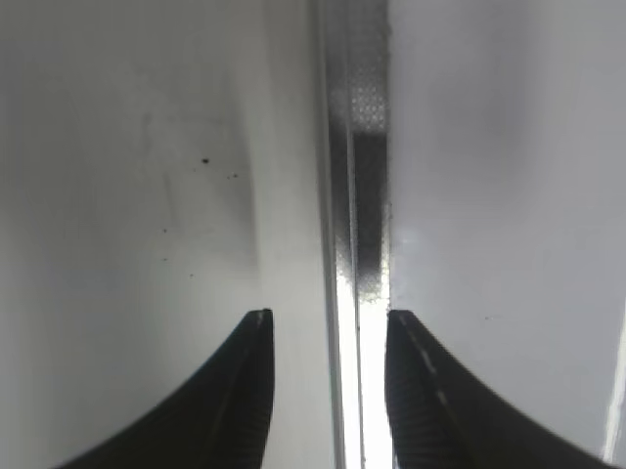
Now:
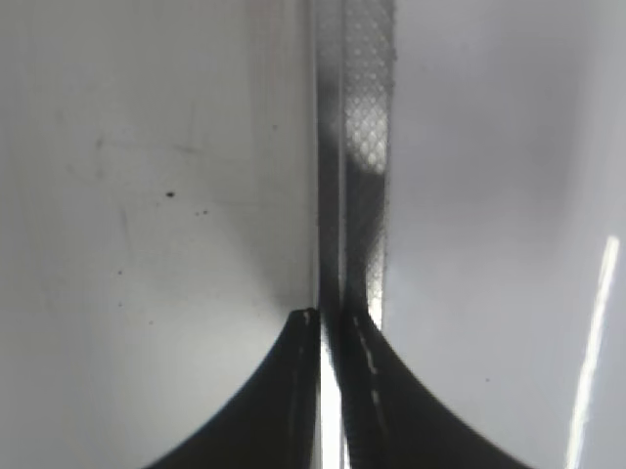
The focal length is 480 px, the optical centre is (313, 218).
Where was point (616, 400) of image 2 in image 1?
[607, 344]
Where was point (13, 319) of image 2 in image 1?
[75, 273]
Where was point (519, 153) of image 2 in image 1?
[504, 118]
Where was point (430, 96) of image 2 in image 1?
[424, 69]
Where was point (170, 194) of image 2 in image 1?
[205, 161]
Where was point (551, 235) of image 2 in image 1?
[536, 191]
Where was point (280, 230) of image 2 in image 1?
[298, 191]
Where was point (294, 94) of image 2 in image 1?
[308, 71]
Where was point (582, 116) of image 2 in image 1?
[558, 83]
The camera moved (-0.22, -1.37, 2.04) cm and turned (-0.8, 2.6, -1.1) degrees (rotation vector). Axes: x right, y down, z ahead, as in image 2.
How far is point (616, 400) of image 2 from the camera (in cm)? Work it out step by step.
Same point in image 1: (607, 344)
Lens distortion: small
Without the rotation = (607, 344) rotated by (0.8, -2.6, 1.1) degrees = (575, 339)
Shift in y = 339 - 400 = -61 px
Pixels from centre = 339 - 218 = 121 px
Depth = (focal length * move down - pixels from centre * move ahead) / shift = (480 * (-1.37) - 121 * 2.04) / (-61) = (-657.6 - 246.84) / (-61) = -904.44 / (-61) = 14.8 cm
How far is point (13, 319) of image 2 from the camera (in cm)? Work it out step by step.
Same point in image 1: (75, 273)
Lens distortion: small
Without the rotation = (75, 273) rotated by (0.8, -2.6, 1.1) degrees = (47, 263)
Shift in y = 263 - 319 = -56 px
Pixels from centre = 263 - 218 = 45 px
Depth = (focal length * move down - pixels from centre * move ahead) / shift = (480 * (-1.37) - 45 * 2.04) / (-56) = (-657.6 - 91.8) / (-56) = -749.4 / (-56) = 13.4 cm
